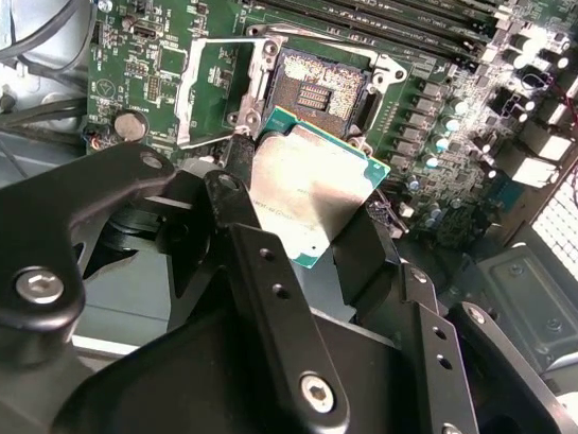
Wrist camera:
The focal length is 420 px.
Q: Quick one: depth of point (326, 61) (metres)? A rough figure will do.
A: 0.26 m
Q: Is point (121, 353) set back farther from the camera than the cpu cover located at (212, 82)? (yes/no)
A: no
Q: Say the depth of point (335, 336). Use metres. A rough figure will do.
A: 0.09 m
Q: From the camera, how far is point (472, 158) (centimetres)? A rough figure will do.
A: 30 cm
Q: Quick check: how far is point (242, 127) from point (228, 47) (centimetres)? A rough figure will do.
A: 5 cm
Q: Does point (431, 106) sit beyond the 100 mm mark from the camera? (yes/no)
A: yes
